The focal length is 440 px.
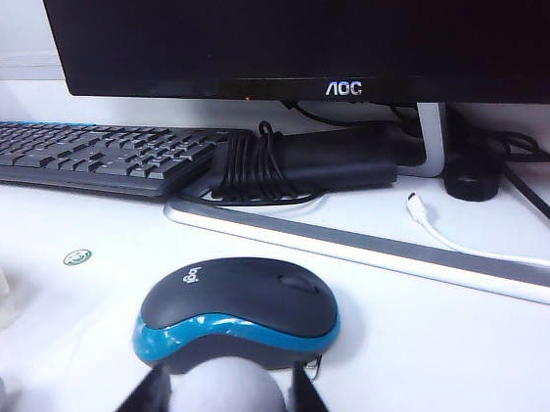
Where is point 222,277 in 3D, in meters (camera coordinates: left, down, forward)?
(0.024, 0.033, 0.206)

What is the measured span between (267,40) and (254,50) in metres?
0.012

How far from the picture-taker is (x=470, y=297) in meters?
0.228

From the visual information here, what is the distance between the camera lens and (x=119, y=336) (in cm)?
23.3

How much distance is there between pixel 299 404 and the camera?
8.3 centimetres

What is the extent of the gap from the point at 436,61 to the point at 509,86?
39mm

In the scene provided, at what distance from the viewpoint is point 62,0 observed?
355mm

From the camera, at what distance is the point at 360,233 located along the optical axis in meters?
0.291

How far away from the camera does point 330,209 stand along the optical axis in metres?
0.327

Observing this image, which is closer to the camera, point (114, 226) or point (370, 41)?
point (370, 41)

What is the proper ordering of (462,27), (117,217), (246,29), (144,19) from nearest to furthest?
(462,27)
(246,29)
(144,19)
(117,217)

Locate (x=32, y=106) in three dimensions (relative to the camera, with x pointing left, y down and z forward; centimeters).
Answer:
(31.4, -13.0, 57.7)

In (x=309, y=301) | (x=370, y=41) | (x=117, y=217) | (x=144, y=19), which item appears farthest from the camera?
(x=117, y=217)

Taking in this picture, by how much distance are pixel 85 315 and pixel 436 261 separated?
0.197 meters

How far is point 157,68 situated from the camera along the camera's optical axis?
34.1 centimetres

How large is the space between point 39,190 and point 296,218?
10.19 inches

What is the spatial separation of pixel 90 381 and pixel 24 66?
48.5 cm

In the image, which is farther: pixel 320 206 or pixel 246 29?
pixel 320 206

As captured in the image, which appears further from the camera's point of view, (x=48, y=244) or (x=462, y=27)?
(x=48, y=244)

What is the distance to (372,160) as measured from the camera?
339 mm

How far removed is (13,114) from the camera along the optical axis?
1.977 ft

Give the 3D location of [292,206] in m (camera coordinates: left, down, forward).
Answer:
(-0.013, 0.000, 0.338)

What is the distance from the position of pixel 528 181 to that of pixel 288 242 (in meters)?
0.188
